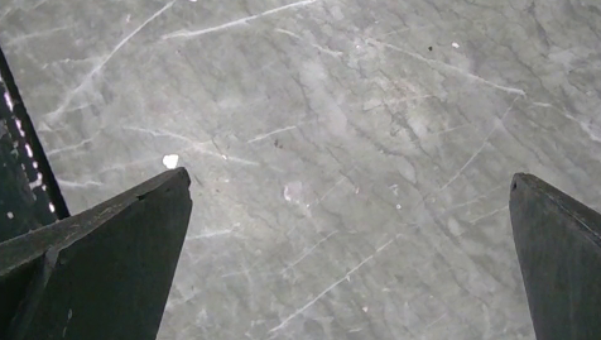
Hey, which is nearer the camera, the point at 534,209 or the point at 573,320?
The point at 573,320.

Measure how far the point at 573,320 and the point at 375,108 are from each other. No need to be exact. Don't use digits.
Nine inches.

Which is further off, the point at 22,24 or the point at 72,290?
The point at 22,24.

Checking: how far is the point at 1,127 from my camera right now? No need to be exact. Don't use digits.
Fifteen inches.

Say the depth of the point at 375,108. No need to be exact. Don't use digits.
Twelve inches.

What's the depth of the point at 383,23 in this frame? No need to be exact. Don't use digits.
Twelve inches.

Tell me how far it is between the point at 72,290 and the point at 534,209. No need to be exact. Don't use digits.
Four inches.

